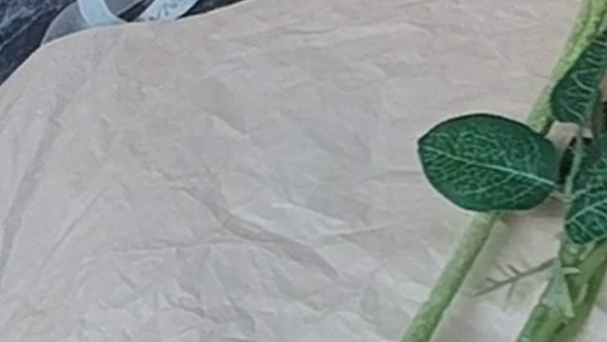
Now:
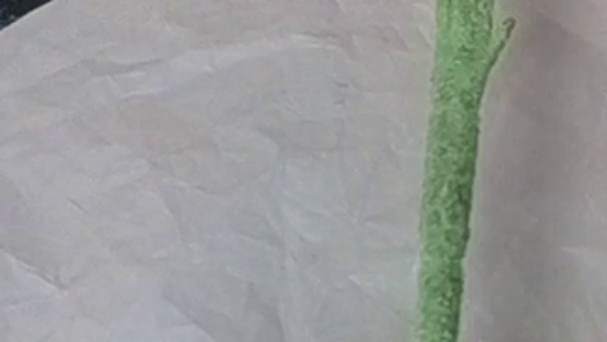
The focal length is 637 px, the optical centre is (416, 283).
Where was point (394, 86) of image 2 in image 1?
[454, 51]
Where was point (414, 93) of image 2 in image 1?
[464, 54]
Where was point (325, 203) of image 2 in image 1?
[405, 99]
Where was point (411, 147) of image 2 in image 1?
[456, 78]
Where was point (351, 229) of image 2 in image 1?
[417, 111]
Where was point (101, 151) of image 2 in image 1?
[283, 70]
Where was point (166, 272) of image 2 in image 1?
[310, 125]
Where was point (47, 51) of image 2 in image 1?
[255, 20]
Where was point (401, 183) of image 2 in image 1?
[448, 93]
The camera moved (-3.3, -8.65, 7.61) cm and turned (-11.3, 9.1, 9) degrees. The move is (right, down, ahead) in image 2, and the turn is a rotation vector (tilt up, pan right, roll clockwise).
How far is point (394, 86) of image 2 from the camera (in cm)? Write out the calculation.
In image 1: (454, 51)
Lens distortion: too large to triangulate
Depth by eye ≈ 12.7 cm
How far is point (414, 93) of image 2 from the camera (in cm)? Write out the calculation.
In image 1: (464, 54)
Lens distortion: too large to triangulate
Depth by eye ≈ 12.6 cm
